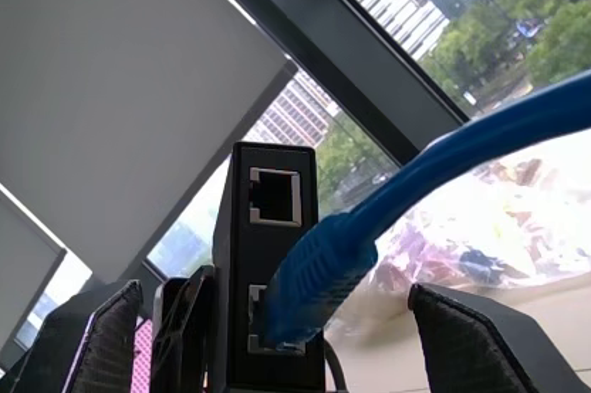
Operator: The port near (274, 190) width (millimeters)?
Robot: Close to 12 mm.
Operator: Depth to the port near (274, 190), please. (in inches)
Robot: That's 5.1 in.
